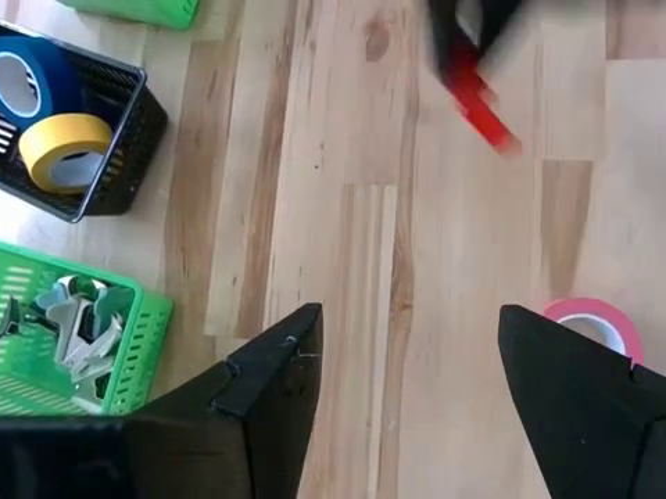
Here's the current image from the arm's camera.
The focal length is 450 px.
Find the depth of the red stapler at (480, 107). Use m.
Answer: 0.221 m
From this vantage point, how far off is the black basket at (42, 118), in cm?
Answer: 33.0 cm
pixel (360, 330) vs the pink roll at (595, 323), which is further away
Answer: pixel (360, 330)
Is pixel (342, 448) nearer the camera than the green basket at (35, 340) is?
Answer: yep
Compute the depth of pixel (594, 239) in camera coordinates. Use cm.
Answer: 26.9 cm
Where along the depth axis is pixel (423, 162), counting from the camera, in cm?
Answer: 30.6 cm
